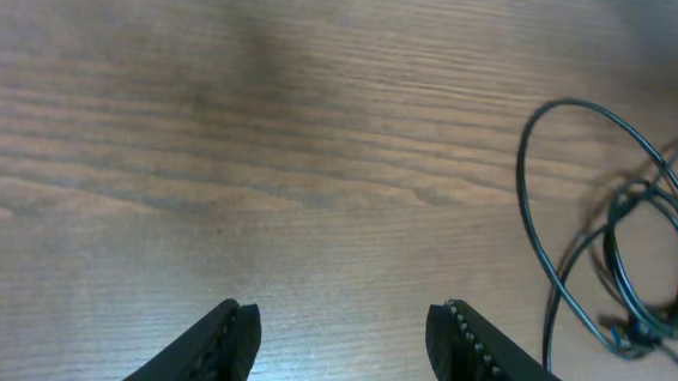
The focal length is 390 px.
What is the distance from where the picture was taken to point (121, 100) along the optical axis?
0.24 metres

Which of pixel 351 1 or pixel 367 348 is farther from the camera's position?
pixel 351 1

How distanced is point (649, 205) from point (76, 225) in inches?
17.41

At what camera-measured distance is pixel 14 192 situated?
216mm

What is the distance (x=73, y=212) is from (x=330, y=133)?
161 mm

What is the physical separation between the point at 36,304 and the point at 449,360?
225 mm

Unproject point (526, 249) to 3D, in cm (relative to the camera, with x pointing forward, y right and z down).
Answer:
(29.7, 14.5, 4.6)

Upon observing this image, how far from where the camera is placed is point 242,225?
0.803 ft

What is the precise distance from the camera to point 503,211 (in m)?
0.30

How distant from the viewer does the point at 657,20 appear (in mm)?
380

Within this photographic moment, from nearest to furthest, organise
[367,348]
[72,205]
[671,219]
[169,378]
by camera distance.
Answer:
[169,378], [72,205], [367,348], [671,219]

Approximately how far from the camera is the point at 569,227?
0.31m

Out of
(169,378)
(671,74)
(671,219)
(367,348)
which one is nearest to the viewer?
(169,378)

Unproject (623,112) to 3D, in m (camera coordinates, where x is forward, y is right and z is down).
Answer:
(0.348, 0.261, -0.072)

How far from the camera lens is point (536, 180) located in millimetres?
310

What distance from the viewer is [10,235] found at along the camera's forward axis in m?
0.21

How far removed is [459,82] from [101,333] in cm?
29.4

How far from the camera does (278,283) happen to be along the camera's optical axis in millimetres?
245

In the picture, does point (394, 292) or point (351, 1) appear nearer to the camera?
point (394, 292)

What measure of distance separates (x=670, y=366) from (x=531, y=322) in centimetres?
14.1

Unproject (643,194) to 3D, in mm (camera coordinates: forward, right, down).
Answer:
(326, 261, 4)

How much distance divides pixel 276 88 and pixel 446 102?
130 millimetres

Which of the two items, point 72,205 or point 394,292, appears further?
point 394,292
